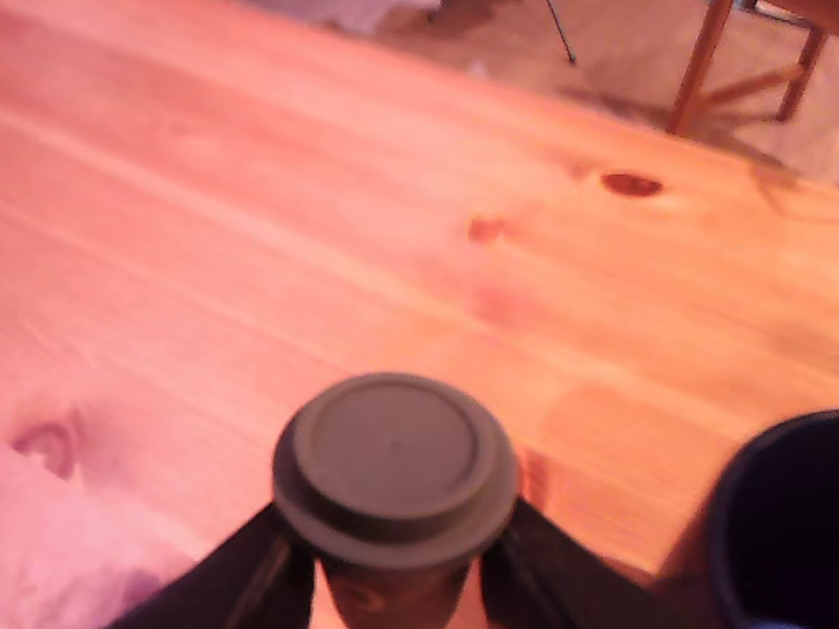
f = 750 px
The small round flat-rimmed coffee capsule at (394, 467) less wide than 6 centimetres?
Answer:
yep
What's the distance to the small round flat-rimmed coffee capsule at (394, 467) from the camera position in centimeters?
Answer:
10.5
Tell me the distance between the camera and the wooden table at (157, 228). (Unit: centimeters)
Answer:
34.5
